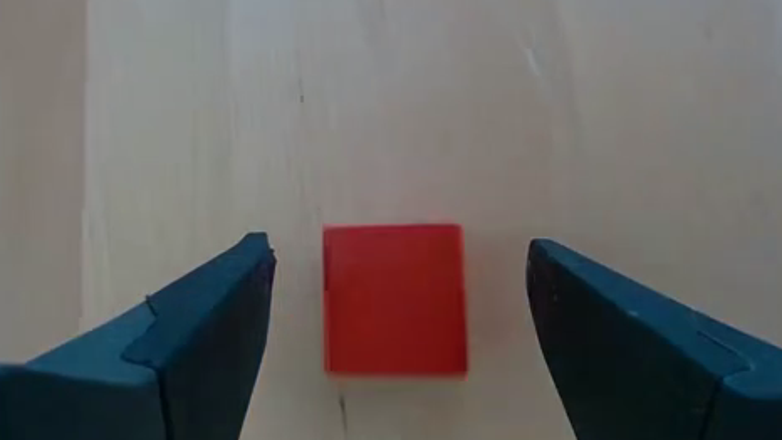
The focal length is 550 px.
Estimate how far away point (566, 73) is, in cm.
14.3
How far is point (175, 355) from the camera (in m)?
0.062
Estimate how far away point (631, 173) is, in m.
0.135
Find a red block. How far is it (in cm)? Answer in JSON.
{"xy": [396, 299], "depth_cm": 11.7}
